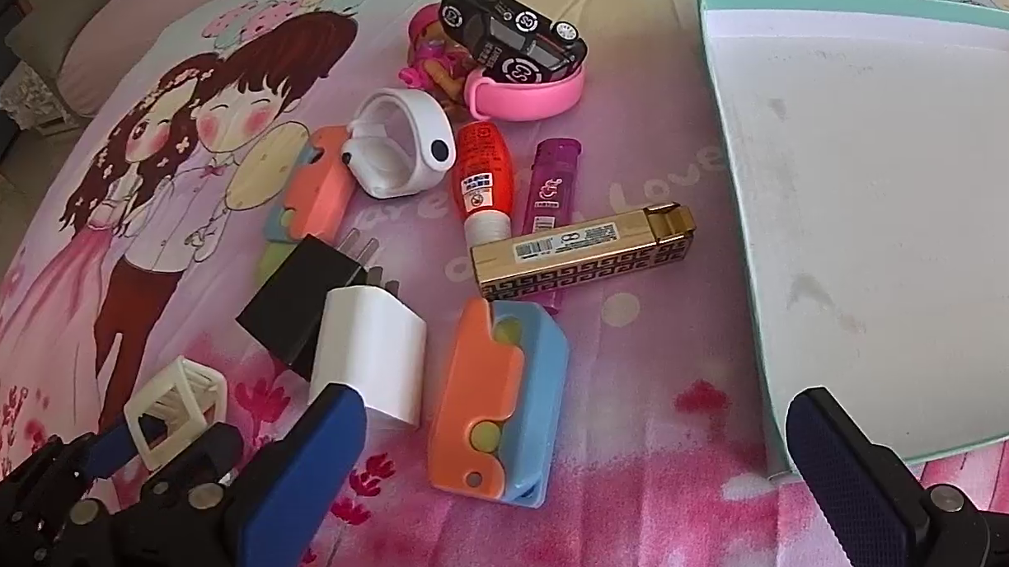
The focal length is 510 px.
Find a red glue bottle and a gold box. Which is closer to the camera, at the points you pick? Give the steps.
Red glue bottle: pixel (485, 179), depth ~ 21.0 cm
Gold box: pixel (584, 253), depth ~ 17.4 cm
Comparison: 17.4 < 21.0
Closer: gold box
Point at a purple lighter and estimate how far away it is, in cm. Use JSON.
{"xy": [551, 183], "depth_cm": 21.2}
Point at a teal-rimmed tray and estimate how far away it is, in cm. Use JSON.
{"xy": [948, 222], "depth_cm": 17.5}
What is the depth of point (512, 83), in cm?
21.9
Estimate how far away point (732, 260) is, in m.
0.19
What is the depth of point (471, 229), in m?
0.20
